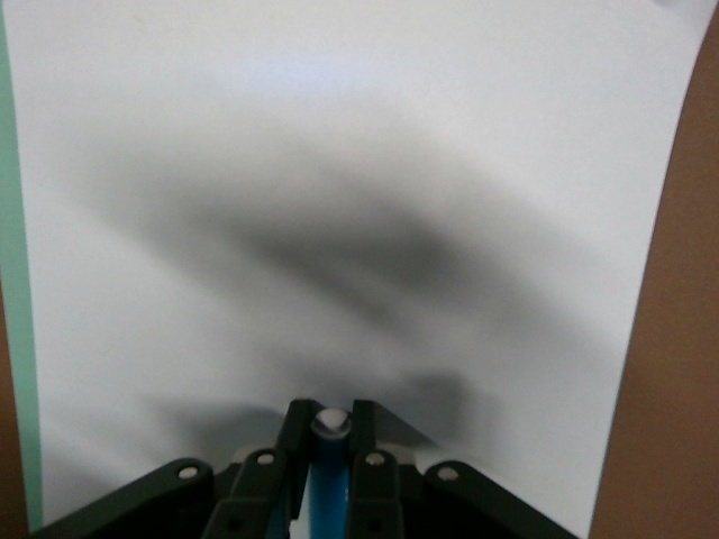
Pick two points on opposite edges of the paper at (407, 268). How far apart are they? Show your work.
Physical size ≈ 20.9 cm
Endpoints: (29, 268), (643, 268)
Apparent size = 643 − 29 = 614 px
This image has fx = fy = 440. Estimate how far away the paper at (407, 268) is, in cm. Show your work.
Depth = focal length × physical size ÷ apparent size = 440 × 20.9 ÷ 614 = 15.0 cm
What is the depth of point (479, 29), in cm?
13.0
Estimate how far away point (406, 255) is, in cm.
14.5
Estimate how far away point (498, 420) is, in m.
0.16
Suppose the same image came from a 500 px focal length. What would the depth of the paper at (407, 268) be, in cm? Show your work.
Depth = focal length × physical size ÷ apparent size = 500 × 20.9 ÷ 614 = 17.0 cm
